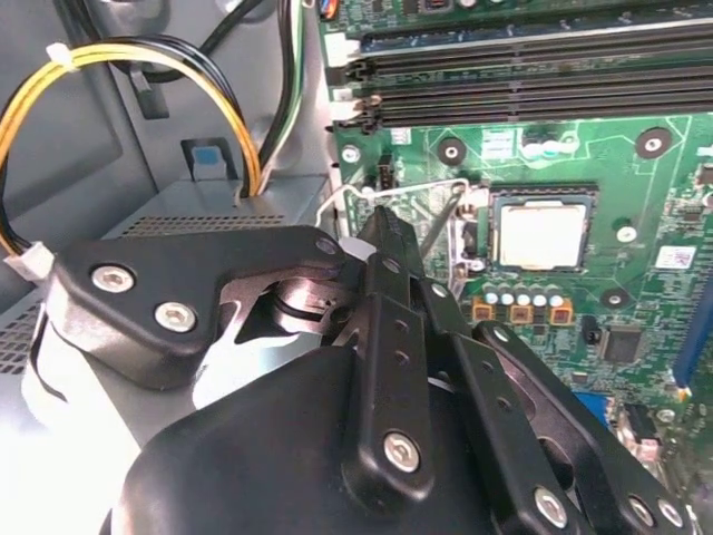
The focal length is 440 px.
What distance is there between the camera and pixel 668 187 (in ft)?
0.569

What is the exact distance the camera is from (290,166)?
0.705ft

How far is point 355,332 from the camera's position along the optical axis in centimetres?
9.9

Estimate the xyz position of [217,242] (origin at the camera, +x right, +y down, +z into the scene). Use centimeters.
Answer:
(-2.9, -0.5, 9.5)

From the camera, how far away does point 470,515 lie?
6.8cm

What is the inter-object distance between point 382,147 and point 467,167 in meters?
0.037

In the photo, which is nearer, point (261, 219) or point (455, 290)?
point (261, 219)

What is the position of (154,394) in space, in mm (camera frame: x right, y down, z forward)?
(-33, 21, 72)

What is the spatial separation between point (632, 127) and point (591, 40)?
0.039 m

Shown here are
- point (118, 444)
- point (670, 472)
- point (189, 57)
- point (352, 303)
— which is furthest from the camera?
point (670, 472)

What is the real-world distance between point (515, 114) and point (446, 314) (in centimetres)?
9.2

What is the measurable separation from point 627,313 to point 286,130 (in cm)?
18.0

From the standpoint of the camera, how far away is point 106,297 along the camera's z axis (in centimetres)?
6.9

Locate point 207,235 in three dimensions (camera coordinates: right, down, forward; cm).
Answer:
(-3.2, -0.6, 9.5)

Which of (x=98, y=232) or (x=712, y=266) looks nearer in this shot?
(x=712, y=266)

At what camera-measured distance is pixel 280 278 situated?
0.103m

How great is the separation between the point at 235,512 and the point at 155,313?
1.30 inches

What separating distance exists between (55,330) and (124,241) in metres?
0.019

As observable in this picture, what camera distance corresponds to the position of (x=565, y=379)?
242 mm

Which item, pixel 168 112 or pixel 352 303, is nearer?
pixel 352 303

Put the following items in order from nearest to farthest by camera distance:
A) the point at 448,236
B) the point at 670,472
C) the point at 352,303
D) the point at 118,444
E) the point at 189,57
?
the point at 118,444 → the point at 352,303 → the point at 189,57 → the point at 448,236 → the point at 670,472

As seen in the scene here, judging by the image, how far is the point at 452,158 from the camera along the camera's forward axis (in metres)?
0.186

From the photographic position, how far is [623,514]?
7.7 centimetres
